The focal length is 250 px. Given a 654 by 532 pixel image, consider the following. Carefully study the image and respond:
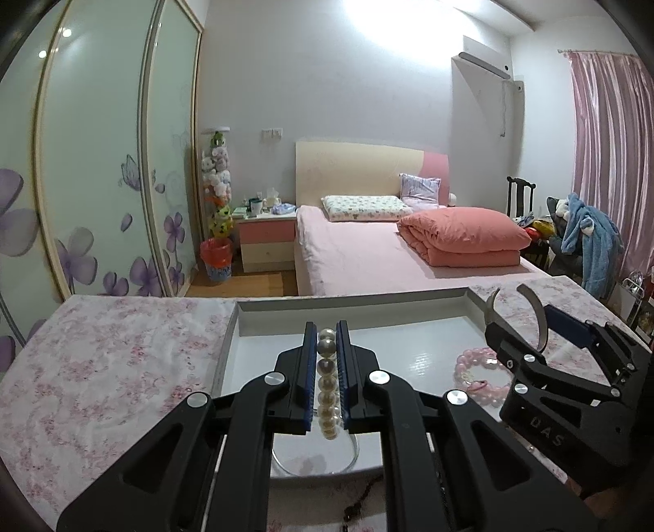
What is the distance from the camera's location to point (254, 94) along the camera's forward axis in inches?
67.26

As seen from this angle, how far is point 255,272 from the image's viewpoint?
200.9cm

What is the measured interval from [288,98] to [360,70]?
0.705m

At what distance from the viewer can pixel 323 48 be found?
1.607m

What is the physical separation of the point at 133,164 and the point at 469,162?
291.6 centimetres

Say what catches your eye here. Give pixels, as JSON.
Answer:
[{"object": "pearl bracelet", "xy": [327, 385]}]

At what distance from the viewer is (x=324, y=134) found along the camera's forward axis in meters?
1.952

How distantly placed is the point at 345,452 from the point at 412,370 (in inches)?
4.53

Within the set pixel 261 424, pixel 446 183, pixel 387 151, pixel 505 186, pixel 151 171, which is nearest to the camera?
pixel 261 424

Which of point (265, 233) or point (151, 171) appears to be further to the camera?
point (265, 233)

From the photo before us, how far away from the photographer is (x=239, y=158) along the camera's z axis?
1915mm

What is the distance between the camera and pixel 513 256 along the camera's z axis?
1.164m

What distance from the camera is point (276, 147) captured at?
76.20 inches

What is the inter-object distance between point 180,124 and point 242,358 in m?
1.944

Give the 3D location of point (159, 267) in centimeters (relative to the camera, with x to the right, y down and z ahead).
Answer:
(-103.2, 1.2, 132.0)

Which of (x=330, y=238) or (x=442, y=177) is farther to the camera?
(x=442, y=177)

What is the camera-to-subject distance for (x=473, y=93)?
1911mm

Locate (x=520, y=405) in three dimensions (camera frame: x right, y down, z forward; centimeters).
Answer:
(8.6, 6.2, 7.3)
